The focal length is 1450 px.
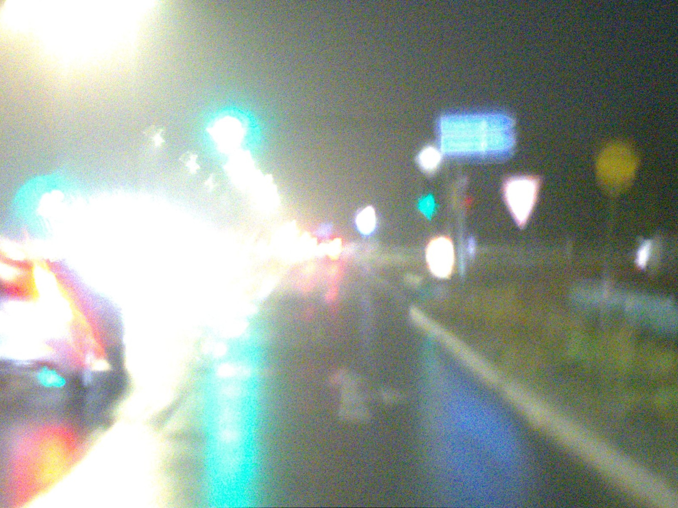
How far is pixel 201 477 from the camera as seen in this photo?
9.31m

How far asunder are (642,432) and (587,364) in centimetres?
552

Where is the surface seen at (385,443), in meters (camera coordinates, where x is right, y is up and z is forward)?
(0.35, -1.41, 10.89)

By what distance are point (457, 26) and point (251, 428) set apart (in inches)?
1491

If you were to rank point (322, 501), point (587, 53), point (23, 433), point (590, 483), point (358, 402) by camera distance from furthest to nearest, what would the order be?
point (587, 53) > point (358, 402) > point (23, 433) > point (590, 483) > point (322, 501)

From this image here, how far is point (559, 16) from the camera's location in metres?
47.9

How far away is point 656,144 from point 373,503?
461 inches

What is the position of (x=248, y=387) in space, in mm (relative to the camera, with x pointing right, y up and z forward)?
(-914, -1341, 14599)

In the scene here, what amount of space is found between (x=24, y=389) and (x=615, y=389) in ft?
16.7

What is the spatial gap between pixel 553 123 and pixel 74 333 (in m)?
37.0

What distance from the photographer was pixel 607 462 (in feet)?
32.6

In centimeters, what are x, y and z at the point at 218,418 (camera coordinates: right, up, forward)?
(-102, -139, 1236)

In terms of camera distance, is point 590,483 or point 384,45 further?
point 384,45

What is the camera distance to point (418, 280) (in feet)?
154

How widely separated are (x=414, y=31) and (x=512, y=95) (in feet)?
12.8

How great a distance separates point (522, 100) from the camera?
159 ft

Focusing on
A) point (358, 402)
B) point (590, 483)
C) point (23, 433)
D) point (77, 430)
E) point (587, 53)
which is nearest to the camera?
point (590, 483)

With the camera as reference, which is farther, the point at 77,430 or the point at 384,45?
the point at 384,45

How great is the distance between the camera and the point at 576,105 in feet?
158

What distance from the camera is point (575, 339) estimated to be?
61.2 feet

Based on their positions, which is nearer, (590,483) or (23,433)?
(590,483)

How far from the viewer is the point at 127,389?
14213 millimetres

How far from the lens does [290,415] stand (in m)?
12.8
